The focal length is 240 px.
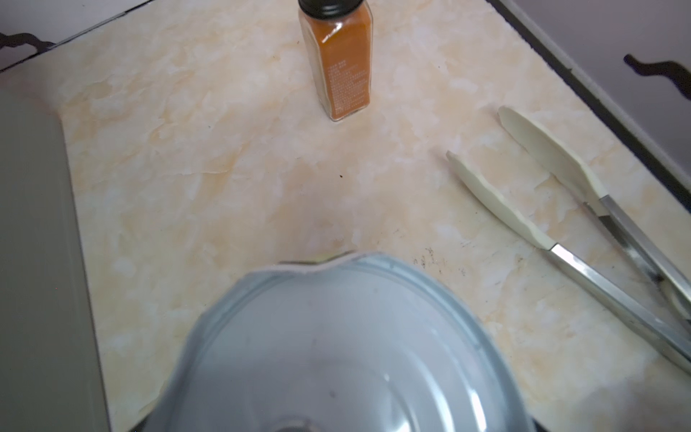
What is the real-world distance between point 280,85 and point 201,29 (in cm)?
13.8

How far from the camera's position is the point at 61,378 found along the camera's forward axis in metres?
0.17

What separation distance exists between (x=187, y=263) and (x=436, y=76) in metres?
0.28

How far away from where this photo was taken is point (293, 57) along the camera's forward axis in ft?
0.87

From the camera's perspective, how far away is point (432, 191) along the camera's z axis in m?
0.21

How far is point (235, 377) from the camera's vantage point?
0.05 m

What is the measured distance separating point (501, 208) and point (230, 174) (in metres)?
0.23

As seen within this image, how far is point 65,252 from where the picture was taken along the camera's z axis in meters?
0.21

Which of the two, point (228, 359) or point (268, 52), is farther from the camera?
point (268, 52)

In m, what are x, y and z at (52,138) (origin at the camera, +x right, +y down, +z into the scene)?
(-0.301, -0.066, 0.256)

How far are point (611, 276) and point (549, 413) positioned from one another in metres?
0.10

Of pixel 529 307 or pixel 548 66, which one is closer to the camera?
pixel 529 307

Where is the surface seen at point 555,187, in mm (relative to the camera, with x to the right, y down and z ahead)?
(179, -13, 196)

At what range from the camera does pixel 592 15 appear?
0.24 m

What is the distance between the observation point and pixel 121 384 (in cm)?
19.1

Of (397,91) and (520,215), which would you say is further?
(397,91)

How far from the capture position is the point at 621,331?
0.17m
